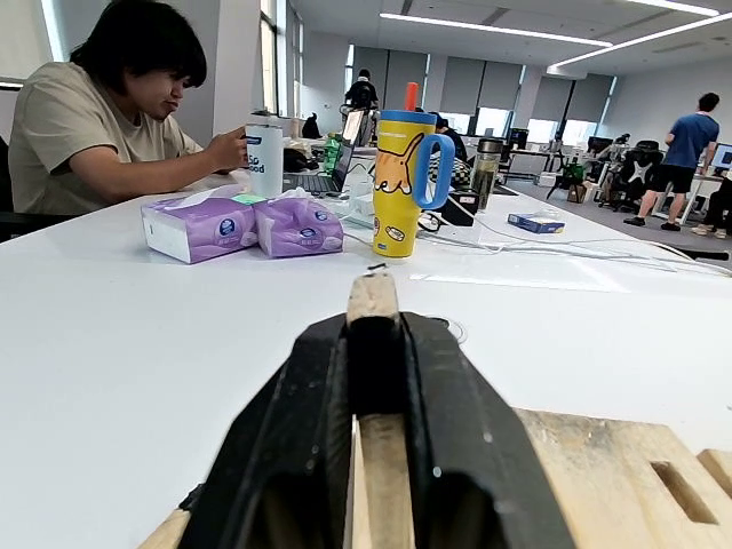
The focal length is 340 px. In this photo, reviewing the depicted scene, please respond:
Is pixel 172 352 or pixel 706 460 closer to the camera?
pixel 706 460

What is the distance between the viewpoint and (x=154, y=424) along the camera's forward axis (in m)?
0.204

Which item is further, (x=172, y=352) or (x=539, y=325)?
(x=539, y=325)

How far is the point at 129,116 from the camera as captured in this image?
87.1 cm

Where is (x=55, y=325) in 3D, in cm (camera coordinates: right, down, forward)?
(-25.8, 2.2, 28.0)

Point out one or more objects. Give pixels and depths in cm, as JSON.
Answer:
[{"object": "wooden leg", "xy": [373, 300], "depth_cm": 8.6}]

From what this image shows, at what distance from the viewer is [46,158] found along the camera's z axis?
721mm

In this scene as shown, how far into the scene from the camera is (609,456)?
18.1 cm

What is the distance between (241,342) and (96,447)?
0.114m

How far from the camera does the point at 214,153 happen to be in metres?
0.844

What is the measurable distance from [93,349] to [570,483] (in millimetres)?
321

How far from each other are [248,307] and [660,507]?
0.319m

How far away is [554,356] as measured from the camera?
30.1cm

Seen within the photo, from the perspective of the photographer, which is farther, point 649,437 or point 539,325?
point 539,325

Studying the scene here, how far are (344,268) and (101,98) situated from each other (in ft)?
2.714

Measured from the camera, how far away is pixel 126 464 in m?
0.180

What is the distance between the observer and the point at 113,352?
25.7cm

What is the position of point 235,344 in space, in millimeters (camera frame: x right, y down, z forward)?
(-111, 37, 278)
